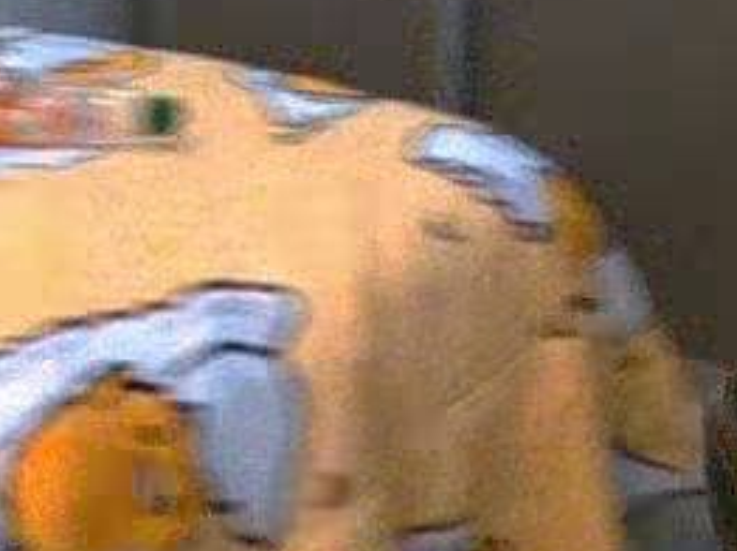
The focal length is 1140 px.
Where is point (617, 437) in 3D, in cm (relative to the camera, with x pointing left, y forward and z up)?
(-21.0, 100.3, -14.0)

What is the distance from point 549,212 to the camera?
2.808ft

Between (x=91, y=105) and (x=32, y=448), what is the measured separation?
390mm

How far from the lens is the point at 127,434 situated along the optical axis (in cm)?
57.5

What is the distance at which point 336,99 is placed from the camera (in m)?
0.910

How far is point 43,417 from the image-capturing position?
55.3cm

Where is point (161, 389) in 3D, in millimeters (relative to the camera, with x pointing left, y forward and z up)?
(111, 599, -61)

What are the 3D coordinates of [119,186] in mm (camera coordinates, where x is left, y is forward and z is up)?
(166, 748, 58)

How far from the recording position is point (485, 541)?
2.673 feet

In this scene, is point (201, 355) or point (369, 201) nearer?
point (201, 355)

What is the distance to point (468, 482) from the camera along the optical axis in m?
0.785

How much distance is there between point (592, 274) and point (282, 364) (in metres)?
0.345

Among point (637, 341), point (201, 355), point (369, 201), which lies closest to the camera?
point (201, 355)

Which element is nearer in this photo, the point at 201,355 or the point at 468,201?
the point at 201,355

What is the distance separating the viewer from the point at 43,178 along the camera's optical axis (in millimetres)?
762

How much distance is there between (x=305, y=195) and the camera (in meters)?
0.756

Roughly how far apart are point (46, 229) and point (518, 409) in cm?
35.3

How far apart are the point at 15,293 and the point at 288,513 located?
19.6 cm

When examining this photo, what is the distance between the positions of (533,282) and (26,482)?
41.4 cm

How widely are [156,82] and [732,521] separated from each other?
0.910m

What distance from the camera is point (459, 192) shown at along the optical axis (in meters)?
0.807

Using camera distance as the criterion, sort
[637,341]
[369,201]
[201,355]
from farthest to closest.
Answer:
[637,341], [369,201], [201,355]
